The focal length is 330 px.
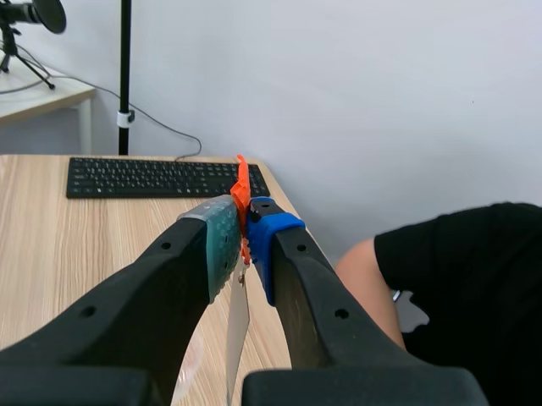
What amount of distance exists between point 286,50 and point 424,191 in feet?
1.522

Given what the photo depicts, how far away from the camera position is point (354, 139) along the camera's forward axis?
79.0 cm

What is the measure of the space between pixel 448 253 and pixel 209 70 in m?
0.664

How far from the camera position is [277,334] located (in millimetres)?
513

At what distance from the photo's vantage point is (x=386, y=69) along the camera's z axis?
2.262 ft

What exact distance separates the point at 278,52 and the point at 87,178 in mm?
481

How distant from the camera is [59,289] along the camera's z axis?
470 mm

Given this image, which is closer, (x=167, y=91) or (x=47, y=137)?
(x=167, y=91)

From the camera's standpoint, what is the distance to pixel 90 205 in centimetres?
60.8

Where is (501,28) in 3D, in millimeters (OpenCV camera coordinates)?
(410, -316, 595)

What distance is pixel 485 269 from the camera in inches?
19.45

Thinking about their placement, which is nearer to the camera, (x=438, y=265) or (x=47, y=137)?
(x=438, y=265)

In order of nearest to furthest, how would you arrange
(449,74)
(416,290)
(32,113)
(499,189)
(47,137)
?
(416,290) → (449,74) → (499,189) → (32,113) → (47,137)

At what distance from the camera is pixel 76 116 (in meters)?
0.983

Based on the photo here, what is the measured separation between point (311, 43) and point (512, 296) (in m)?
0.596

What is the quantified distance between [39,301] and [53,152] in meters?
0.777

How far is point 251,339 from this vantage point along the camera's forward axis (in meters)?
0.495

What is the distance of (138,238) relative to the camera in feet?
1.910

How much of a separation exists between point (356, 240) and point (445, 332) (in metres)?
0.398

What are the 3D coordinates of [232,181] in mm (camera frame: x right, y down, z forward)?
(-102, -46, 770)

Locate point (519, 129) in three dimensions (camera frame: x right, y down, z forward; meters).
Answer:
(0.496, -0.146, 0.668)

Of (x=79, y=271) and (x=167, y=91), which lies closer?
(x=79, y=271)

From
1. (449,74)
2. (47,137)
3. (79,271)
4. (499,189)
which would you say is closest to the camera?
(79,271)
